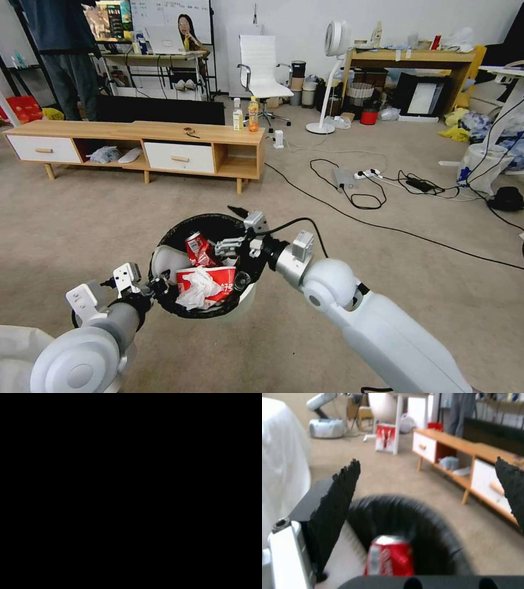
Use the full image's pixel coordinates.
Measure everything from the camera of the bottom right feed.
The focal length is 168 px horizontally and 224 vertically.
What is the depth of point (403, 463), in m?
2.243
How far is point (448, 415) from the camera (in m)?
3.917
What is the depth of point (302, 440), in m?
1.547
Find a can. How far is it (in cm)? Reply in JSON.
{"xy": [389, 559], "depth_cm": 21.8}
